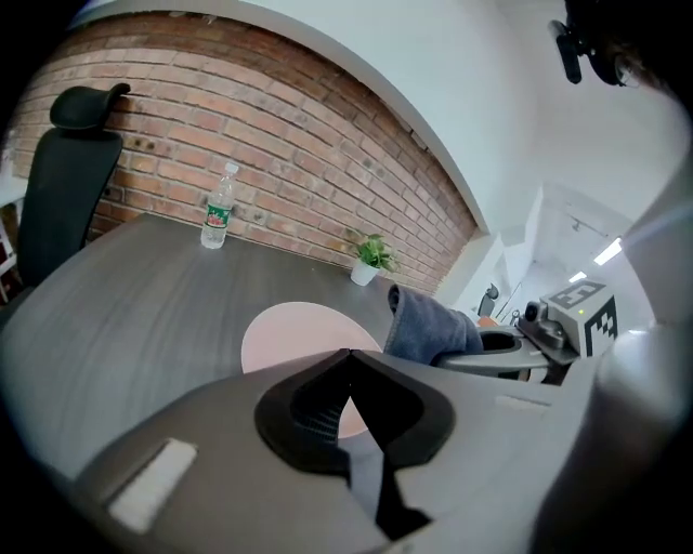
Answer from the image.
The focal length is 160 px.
* **the cloth at x=429, y=325-to-plate at x=287, y=330 depth gap:** 0.151 m
* **point x=225, y=274 distance from lens:** 0.326 m
* **farthest of point x=325, y=206 and point x=259, y=208:** Point x=325, y=206
* **camera depth of point x=207, y=272:** 0.297 m
* **Euclidean distance the cloth at x=429, y=325 to the plate at x=287, y=330:** 0.241 m
